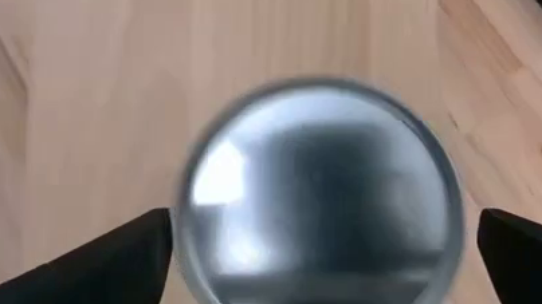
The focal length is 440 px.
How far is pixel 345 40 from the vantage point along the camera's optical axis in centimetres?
20.7

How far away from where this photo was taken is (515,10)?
1.099ft

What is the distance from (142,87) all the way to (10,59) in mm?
236

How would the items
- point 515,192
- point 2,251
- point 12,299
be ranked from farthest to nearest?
1. point 2,251
2. point 515,192
3. point 12,299

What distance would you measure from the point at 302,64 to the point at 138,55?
80 mm

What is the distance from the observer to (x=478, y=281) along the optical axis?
323 millimetres

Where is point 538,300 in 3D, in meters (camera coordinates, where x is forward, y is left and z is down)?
(0.083, -0.053, 0.029)

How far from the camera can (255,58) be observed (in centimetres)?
21.0

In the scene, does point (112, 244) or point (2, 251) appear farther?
point (2, 251)

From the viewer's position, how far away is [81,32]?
0.22 meters

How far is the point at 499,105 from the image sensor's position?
0.33 m

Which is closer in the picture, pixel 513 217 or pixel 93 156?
pixel 513 217

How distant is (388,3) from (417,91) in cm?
4.5

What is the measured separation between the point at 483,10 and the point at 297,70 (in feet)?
0.71

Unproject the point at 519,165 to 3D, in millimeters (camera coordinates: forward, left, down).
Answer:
(327, -193, 10)

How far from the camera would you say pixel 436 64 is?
202 mm

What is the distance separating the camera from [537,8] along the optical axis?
333 millimetres
